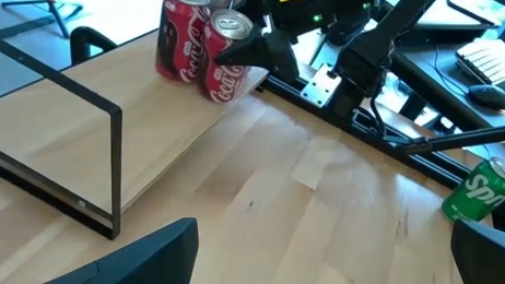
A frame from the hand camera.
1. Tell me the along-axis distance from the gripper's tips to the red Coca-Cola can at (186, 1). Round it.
approx. 40 centimeters
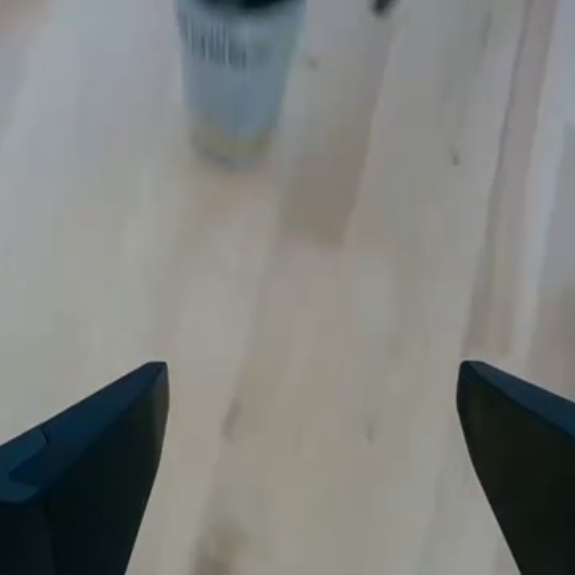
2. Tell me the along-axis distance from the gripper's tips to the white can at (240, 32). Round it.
approx. 15 centimeters
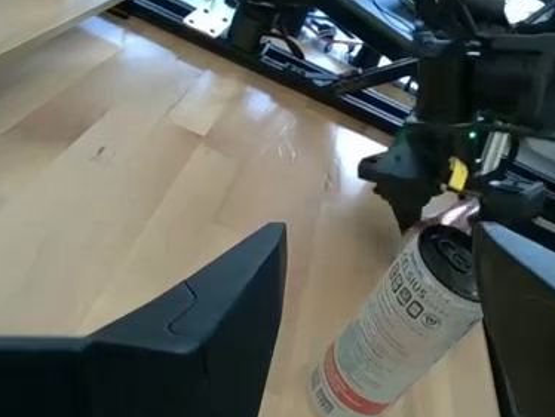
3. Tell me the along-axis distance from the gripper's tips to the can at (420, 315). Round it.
approx. 12 centimeters
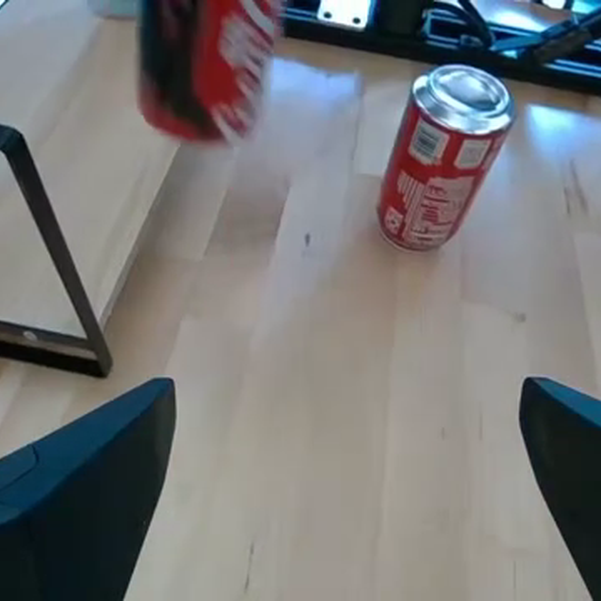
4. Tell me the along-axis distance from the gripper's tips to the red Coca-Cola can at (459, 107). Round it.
approx. 24 centimeters
